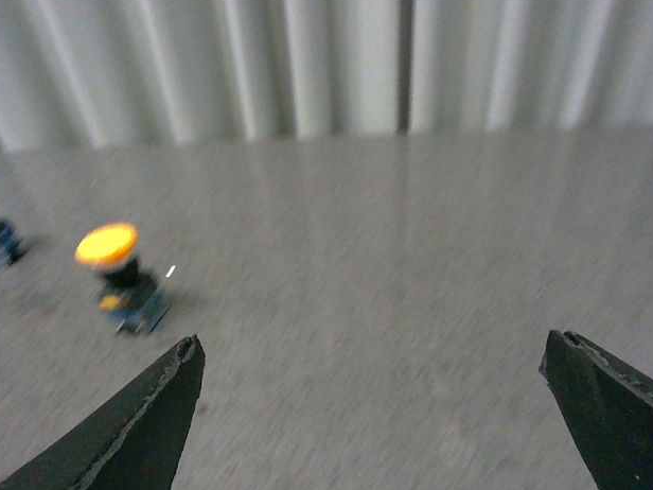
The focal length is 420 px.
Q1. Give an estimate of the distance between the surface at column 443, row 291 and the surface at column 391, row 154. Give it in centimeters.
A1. About 29 centimeters

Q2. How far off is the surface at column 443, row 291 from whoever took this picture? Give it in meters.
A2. About 0.34 meters

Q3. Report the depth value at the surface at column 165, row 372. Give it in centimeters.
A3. About 8 centimeters

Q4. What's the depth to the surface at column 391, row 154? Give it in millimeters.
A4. About 577 millimeters

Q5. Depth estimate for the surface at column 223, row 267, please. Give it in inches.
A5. About 15 inches

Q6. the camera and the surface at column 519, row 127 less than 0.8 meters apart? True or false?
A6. True

